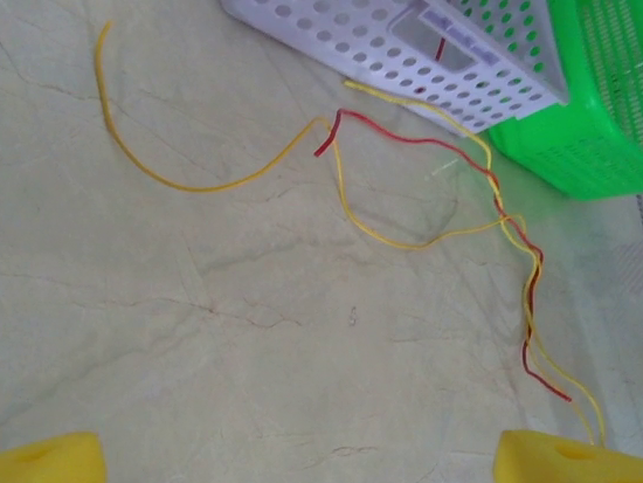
Bucketing x into two bins where bin 0 is the left half, which does the part of the white basket at (479, 59) fall in, column 0 or column 1? Format: JSON
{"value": "column 1"}

To back away from the green basket at (603, 145), should the gripper move toward the right or left side of the image? Format: JSON
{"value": "left"}

Sliding the green basket at (603, 145) straight sideways out of the frame, which way is the shorter trip, right or left? Format: JSON
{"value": "right"}

